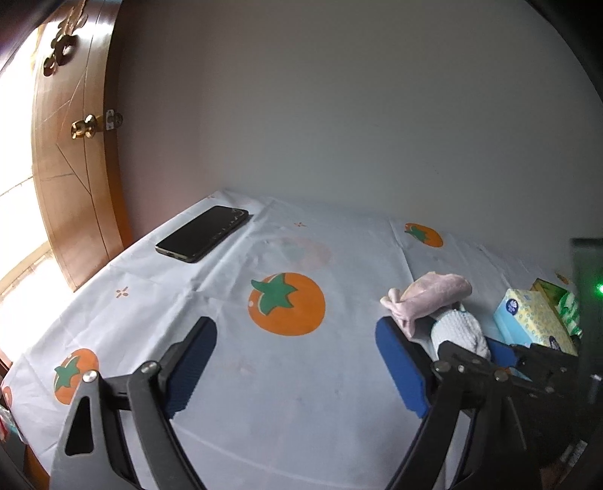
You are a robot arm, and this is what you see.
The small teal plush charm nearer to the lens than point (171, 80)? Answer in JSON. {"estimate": null}
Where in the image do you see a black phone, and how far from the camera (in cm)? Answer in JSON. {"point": [204, 234], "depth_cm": 31.4}
